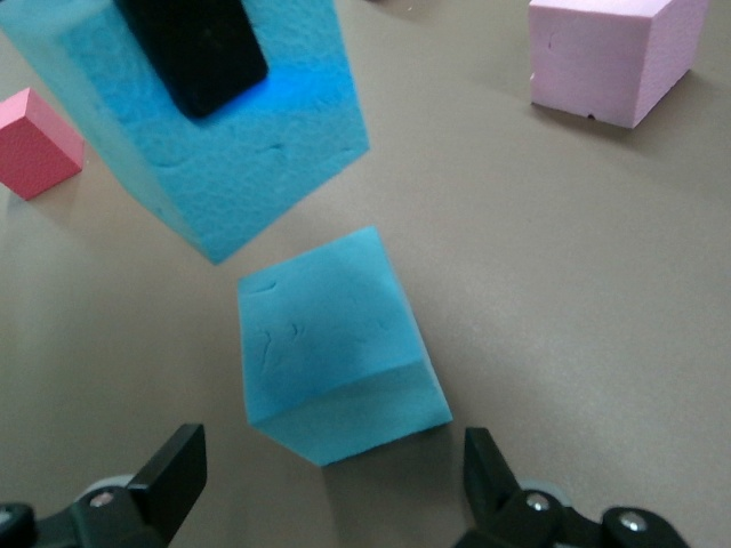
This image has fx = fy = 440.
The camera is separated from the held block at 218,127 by 10.7 centimetres.
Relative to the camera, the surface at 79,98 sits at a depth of 10.2 centimetres.
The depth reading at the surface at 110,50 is 8.8 centimetres.
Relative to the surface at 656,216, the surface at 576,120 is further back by 5.1 centimetres.
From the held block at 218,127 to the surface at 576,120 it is 22.5 centimetres.
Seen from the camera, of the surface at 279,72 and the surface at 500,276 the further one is the surface at 500,276.
